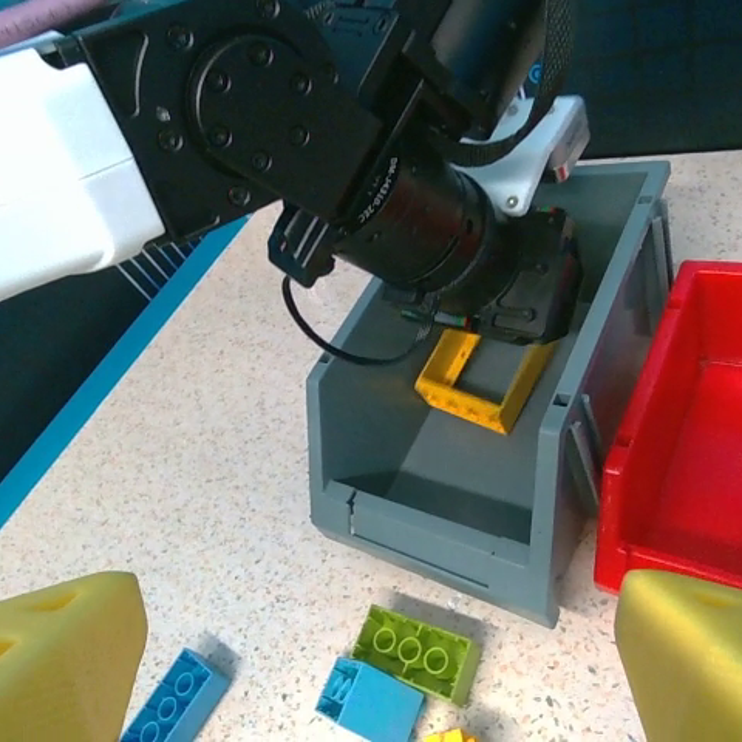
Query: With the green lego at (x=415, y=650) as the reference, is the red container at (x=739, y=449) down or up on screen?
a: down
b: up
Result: b
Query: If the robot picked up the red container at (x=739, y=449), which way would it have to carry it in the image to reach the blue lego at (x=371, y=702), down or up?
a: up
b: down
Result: b
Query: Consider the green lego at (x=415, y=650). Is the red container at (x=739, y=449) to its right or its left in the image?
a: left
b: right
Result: b
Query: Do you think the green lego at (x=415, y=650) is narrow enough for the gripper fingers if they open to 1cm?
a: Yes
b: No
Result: b
